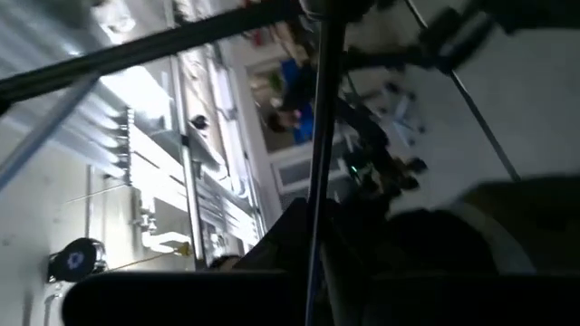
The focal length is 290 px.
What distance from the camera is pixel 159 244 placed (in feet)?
9.082

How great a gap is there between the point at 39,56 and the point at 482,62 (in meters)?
3.041

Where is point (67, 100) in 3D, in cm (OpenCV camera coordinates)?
(-38.4, -10.6, 50.6)

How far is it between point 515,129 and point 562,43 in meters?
0.542

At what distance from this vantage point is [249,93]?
15.316 feet

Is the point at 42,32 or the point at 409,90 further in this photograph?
the point at 409,90

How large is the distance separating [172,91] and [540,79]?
328.2cm

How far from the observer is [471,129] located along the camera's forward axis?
2.253 meters

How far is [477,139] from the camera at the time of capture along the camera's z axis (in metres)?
2.219

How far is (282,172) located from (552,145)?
3.378 metres

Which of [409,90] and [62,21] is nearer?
[62,21]

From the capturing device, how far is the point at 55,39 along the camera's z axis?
2.122m

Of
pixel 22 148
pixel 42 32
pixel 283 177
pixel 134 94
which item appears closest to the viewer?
pixel 22 148

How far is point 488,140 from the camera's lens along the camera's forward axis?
82.58 inches

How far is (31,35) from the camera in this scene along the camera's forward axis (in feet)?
6.401

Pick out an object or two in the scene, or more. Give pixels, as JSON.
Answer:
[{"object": "stem", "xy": [319, 136]}]

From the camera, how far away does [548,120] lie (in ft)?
5.412

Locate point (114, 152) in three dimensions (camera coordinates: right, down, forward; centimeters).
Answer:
(-148.8, -7.4, 250.0)
